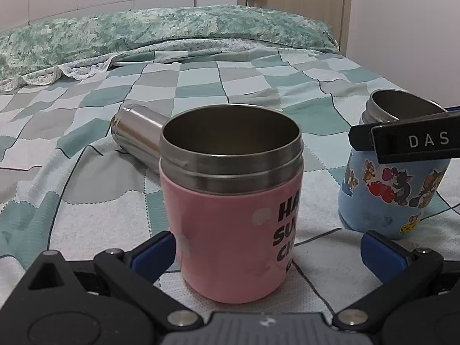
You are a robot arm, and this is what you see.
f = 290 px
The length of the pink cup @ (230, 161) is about 5.0 inches.
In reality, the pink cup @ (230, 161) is 2.8 inches wide.
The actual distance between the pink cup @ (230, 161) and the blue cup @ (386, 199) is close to 5.1 inches.
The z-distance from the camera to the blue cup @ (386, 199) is 7.8 inches.
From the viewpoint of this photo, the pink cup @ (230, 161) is 4.9 inches away.
